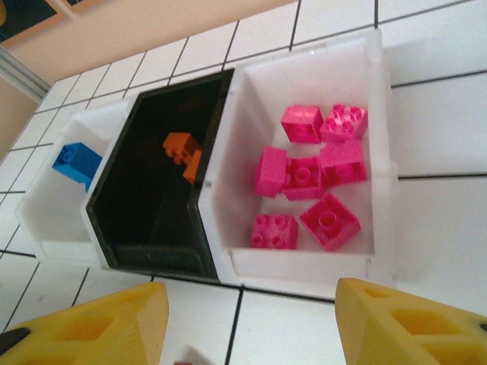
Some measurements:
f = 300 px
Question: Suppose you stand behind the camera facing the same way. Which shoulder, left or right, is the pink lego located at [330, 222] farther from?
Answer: Left

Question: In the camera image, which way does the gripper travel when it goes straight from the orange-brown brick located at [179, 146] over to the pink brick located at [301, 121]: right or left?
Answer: Right

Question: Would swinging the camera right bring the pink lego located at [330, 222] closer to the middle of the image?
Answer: Yes

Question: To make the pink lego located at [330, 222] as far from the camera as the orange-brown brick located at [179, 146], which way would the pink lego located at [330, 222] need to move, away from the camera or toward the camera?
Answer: Away from the camera

